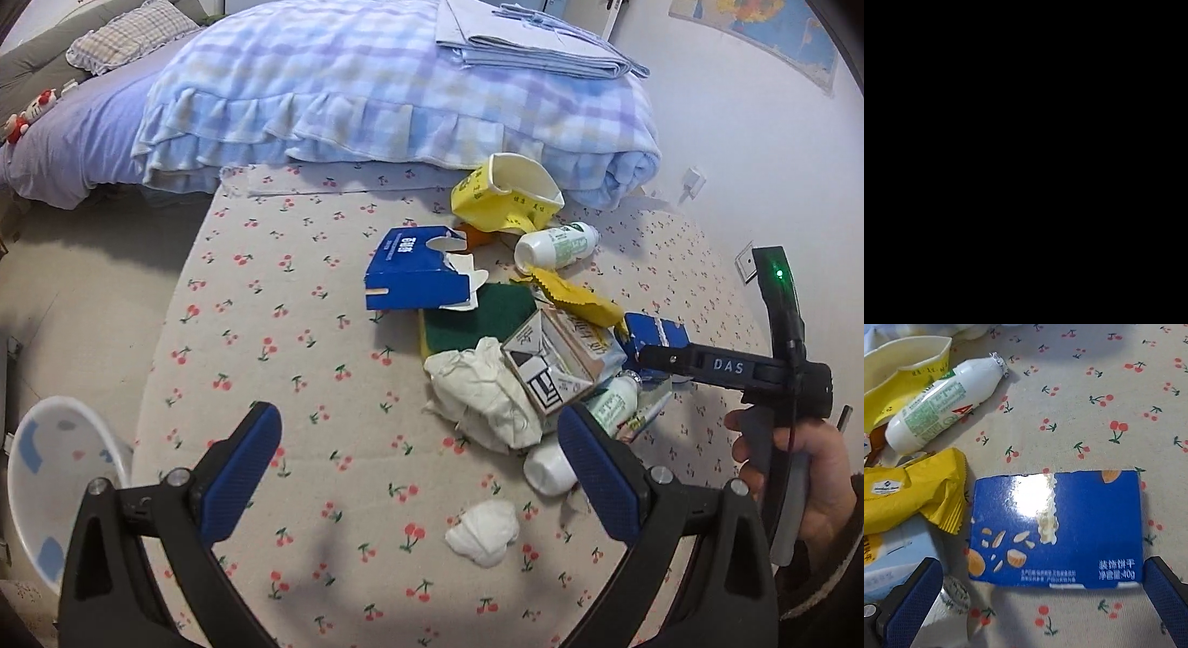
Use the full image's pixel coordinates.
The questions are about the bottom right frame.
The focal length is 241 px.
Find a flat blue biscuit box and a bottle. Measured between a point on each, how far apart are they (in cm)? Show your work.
Flat blue biscuit box: at (1058, 527), depth ≈ 11.6 cm
Bottle: at (943, 404), depth ≈ 16.5 cm
Offset in the image plane ≈ 11.9 cm
Depth offset = 16.5 - 11.6 = 4.9 cm
Straight-line distance = sqrt(offset in the image plane^2 + depth offset^2) = sqrt(11.9^2 + 4.9^2) = 12.9 cm
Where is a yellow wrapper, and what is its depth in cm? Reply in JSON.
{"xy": [890, 495], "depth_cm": 12.1}
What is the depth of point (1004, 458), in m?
0.166
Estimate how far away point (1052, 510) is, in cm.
11.9
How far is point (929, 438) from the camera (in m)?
0.179
